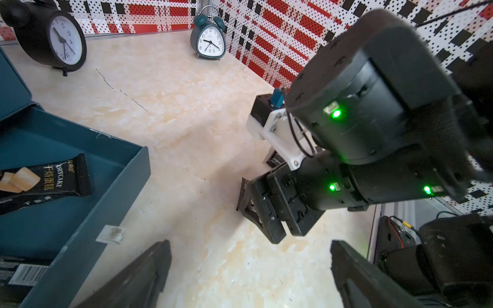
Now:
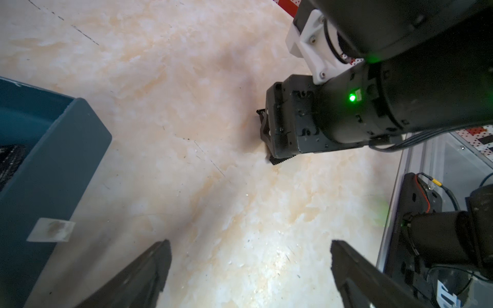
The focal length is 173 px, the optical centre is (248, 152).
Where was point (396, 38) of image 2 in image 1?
moved
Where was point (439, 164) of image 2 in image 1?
[411, 210]
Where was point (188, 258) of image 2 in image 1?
[199, 274]
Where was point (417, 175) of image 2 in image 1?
[390, 217]
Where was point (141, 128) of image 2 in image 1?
[171, 169]
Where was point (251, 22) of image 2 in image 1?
[253, 98]
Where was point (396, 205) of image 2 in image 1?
[375, 244]
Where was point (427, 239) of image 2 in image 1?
[399, 271]
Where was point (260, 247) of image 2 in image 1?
[258, 270]
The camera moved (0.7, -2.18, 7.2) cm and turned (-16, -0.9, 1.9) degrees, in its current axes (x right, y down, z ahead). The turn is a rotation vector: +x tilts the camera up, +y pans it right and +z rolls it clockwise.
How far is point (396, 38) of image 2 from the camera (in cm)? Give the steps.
Match in image 1: it moved, so can't triangulate
Depth by eye ≈ 7.0 cm
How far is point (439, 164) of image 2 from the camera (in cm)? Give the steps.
Match in image 1: (411, 210)
Lens distortion: small
Corrected for the turn = (411, 210) rotated by (16, 0.9, -1.9) degrees = (409, 155)
Disparity in x = 409 - 439 = -30 px
Pixels from centre = 409 - 248 = 161 px
Depth = (focal length · move right - pixels from centre · move ahead) / disparity = (173 · 0.7 - 161 · 7.2) / (-30) = (121.1 - 1159.2) / (-30) = -1038.1 / (-30) = 34.6 cm
